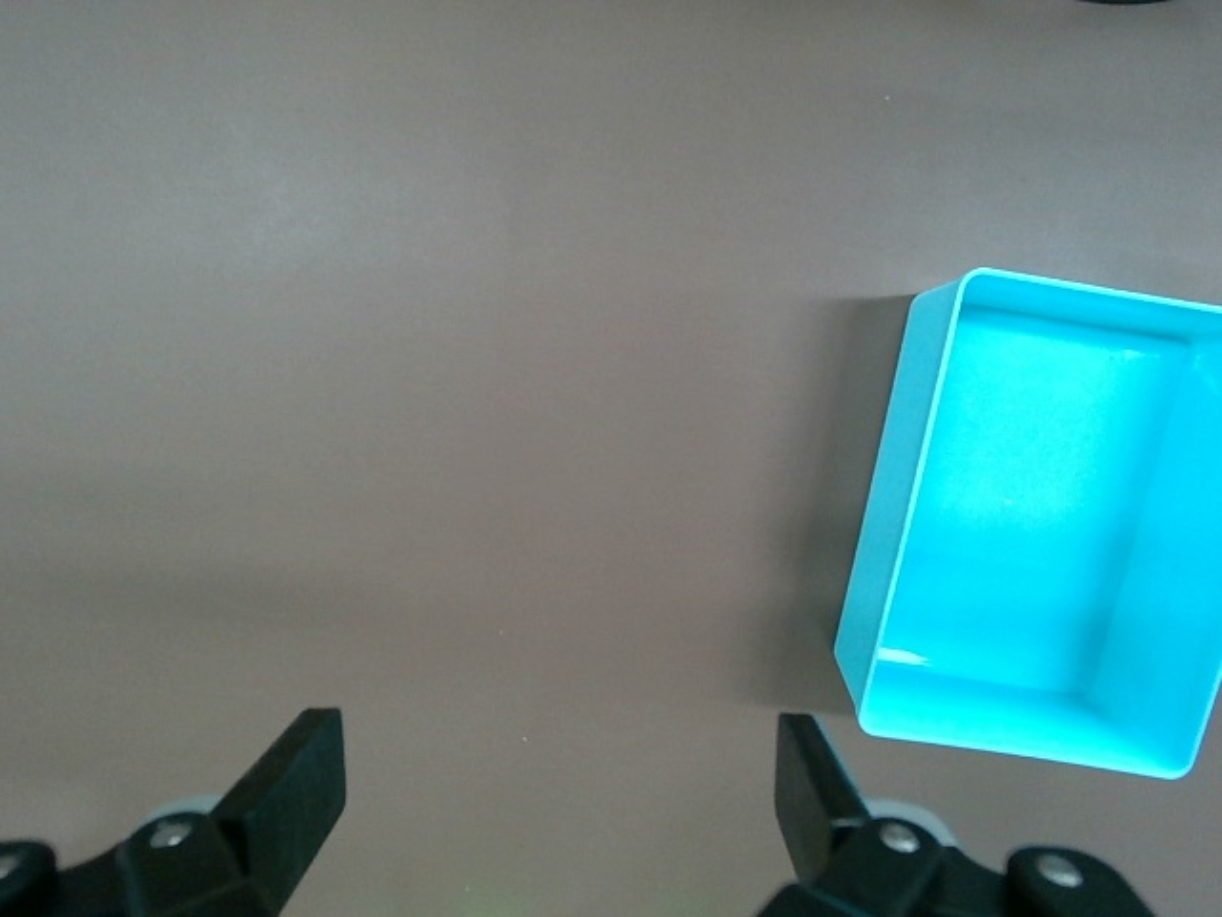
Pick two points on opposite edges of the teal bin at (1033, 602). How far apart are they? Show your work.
Real size ≈ 31.9 cm
Opposite edges: (1014, 753), (1083, 285)
Apparent size = sqrt((1083 - 1014)^2 + (753 - 285)^2) = 473 px
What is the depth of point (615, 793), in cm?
62.9
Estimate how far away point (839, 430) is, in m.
0.574
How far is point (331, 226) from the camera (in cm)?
54.9
